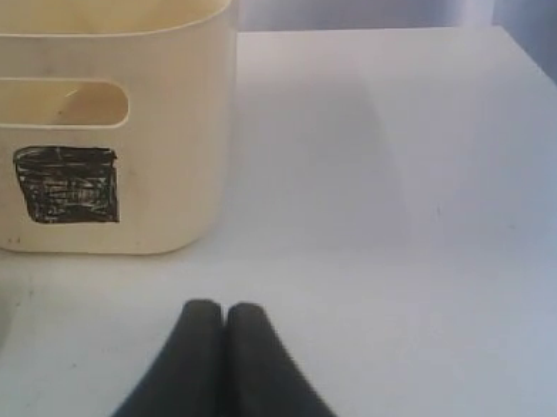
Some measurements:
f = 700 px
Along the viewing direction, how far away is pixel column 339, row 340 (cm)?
37.0cm.
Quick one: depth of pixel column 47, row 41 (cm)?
29.4cm.
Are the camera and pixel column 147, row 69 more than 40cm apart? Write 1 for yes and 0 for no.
0
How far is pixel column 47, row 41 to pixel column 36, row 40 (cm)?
0.5cm.
